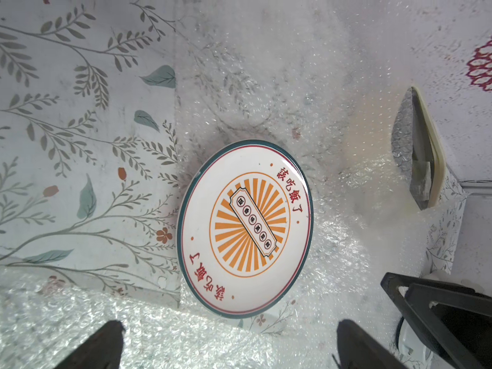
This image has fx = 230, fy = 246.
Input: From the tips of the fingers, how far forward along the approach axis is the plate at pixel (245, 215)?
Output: Approximately 15.5cm.
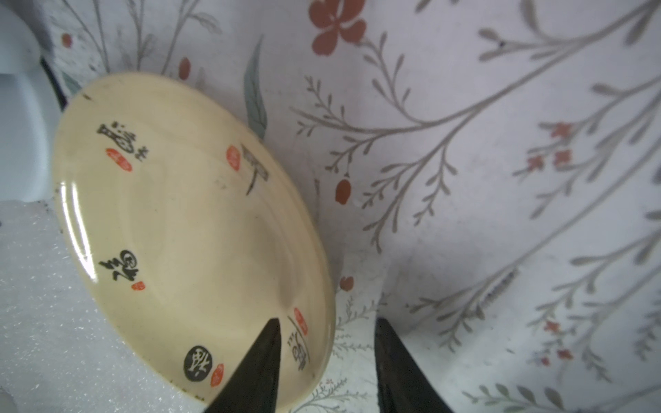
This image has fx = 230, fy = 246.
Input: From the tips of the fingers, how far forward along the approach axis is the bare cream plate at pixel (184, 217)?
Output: Approximately 3.4cm.
